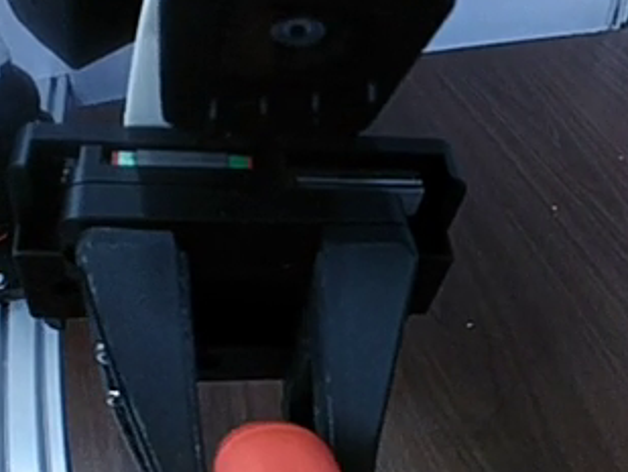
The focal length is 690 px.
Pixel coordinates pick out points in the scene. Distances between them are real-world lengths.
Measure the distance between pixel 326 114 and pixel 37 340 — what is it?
1.428 ft

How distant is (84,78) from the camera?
2.320ft

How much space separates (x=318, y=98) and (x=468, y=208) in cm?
48.4

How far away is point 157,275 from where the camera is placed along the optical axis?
4.94 inches

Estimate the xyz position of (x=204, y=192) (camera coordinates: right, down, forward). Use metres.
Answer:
(-0.022, -0.008, 0.137)

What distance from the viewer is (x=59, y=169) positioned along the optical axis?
14.0 centimetres

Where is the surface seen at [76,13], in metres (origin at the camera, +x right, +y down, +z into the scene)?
(-0.081, -0.071, 0.213)

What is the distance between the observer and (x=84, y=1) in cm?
21.2

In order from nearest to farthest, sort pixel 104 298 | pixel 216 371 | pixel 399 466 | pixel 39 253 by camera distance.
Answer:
pixel 104 298 → pixel 39 253 → pixel 216 371 → pixel 399 466

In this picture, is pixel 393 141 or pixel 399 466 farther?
pixel 399 466

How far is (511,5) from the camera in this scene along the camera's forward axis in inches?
31.86

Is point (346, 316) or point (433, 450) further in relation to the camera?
point (433, 450)

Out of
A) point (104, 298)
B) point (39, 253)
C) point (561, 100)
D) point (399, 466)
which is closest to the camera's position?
point (104, 298)

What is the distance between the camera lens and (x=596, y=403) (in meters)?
0.426

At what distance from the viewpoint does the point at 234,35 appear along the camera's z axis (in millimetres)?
85

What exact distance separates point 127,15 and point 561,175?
0.471 meters

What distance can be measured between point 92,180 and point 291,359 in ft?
0.234

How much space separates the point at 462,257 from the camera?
0.530 meters

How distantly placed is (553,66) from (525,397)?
44.7 cm

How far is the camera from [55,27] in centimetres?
21.7

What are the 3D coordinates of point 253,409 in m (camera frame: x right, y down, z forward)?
(-0.041, 0.112, 0.440)

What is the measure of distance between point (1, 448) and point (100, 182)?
361 millimetres

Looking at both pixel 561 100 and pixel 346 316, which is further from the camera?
pixel 561 100
